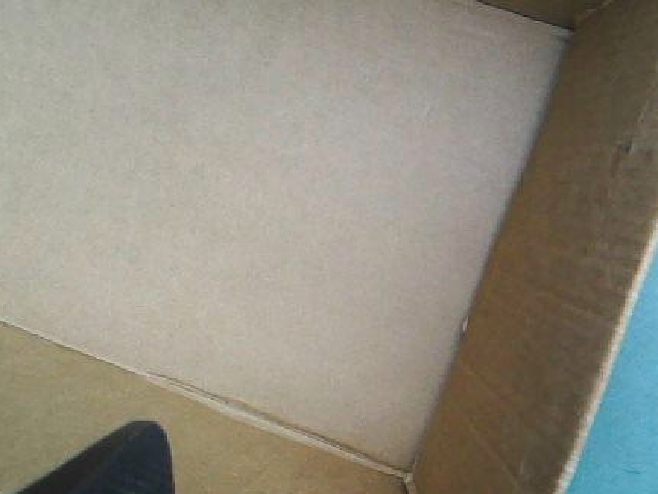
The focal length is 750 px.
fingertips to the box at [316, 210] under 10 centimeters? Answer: no
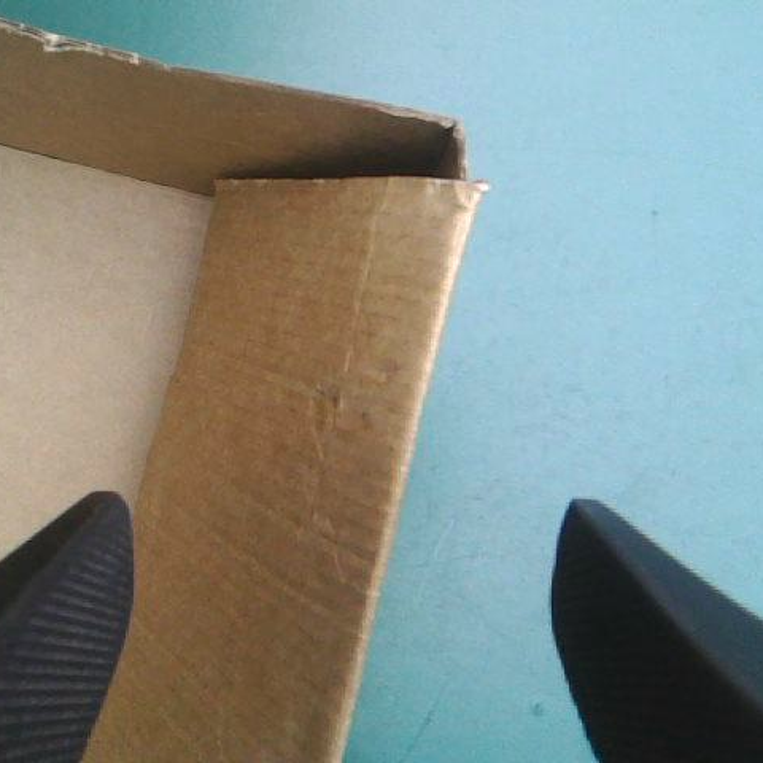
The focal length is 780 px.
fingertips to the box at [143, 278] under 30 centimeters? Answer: yes
